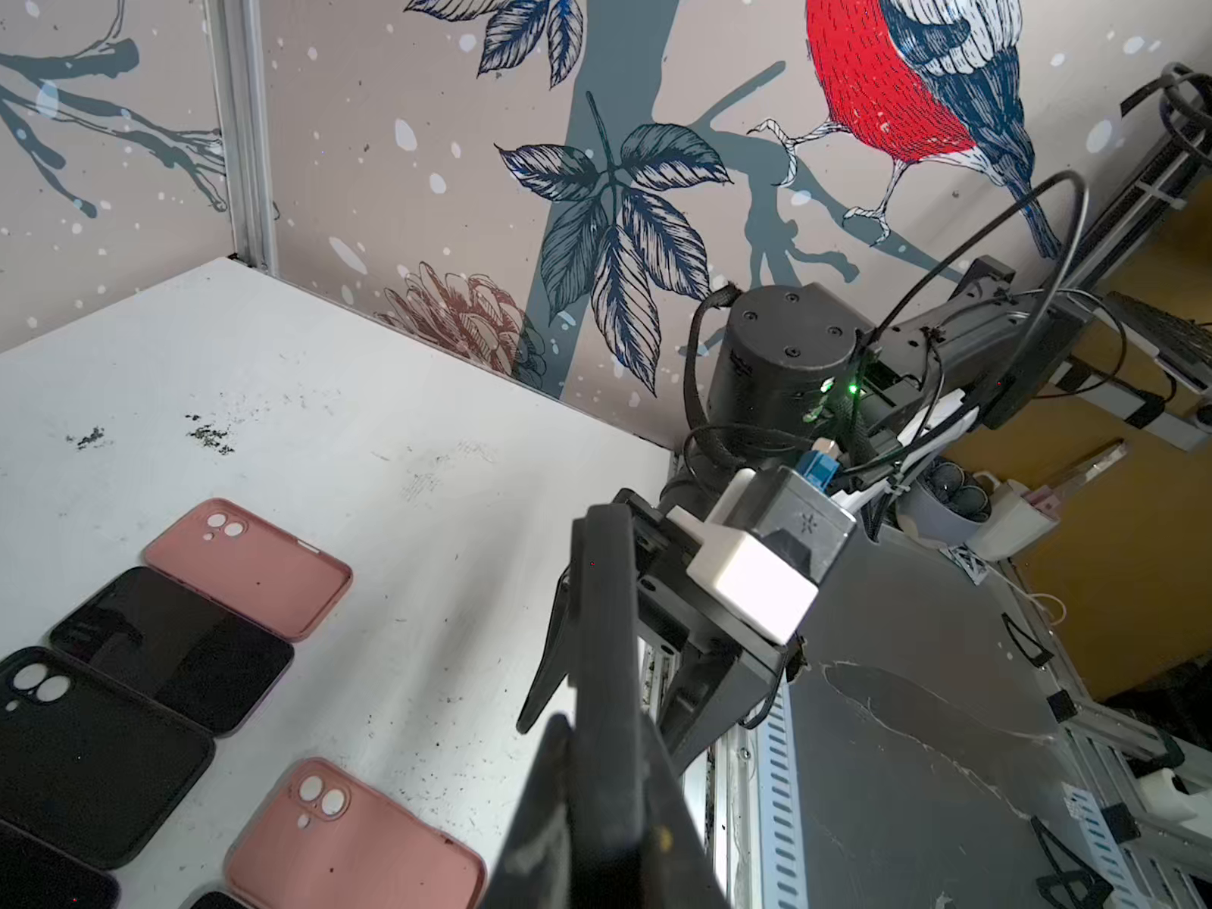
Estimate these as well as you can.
What does the phone @ (148, 632) measure lengthwise?
Options: 5.8 inches | 9.8 inches
5.8 inches
Length of the straight line joining the black case @ (7, 876) and the phone @ (148, 632)?
Options: 2.4 inches | 5.3 inches
5.3 inches
Can you tell me which is farther away, the phone @ (148, 632) or the black case @ (7, 876)?
Options: the black case | the phone
the phone
